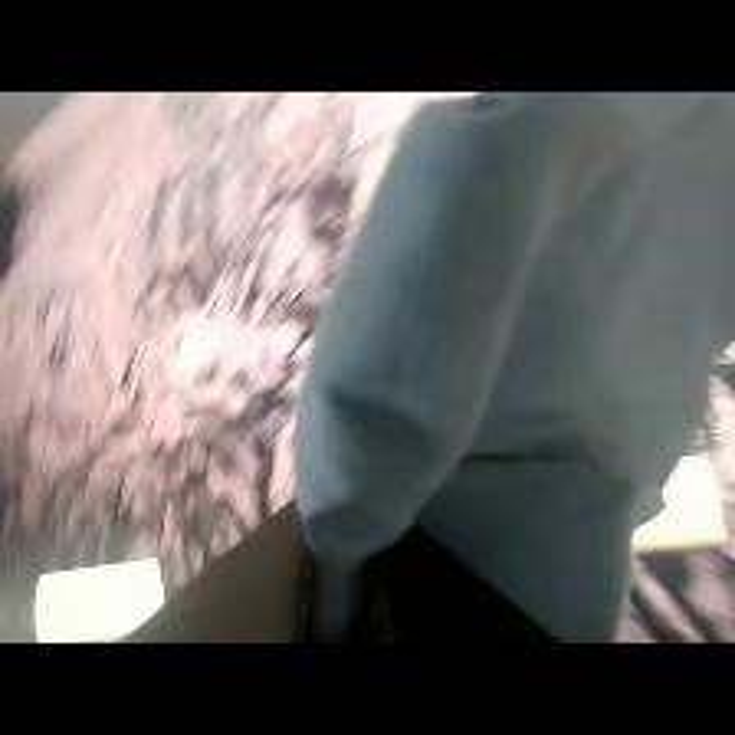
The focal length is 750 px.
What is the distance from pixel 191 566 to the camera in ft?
2.35

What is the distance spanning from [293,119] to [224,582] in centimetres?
53.0

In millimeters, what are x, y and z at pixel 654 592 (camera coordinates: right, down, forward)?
(195, 107, 439)

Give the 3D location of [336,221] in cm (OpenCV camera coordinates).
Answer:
(1.2, -14.0, 56.2)

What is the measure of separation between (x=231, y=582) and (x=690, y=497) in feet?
1.24

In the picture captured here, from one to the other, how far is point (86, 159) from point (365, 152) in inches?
13.82

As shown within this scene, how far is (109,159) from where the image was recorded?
734 millimetres

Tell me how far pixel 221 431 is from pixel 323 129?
26.8 cm

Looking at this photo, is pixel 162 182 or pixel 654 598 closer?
pixel 654 598

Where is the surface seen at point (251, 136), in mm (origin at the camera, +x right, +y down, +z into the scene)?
(-56, -222, 613)

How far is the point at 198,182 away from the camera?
658 millimetres

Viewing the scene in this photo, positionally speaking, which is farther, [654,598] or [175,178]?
[175,178]

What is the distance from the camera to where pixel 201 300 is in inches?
26.34

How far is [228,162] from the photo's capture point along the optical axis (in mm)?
633

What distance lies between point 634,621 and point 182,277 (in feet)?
1.51

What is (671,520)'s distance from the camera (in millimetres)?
429

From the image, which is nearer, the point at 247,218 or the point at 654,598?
the point at 654,598

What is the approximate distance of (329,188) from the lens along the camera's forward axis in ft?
1.85

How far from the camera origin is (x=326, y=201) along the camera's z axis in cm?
56.7

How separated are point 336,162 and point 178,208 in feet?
0.60

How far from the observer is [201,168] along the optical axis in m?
0.65
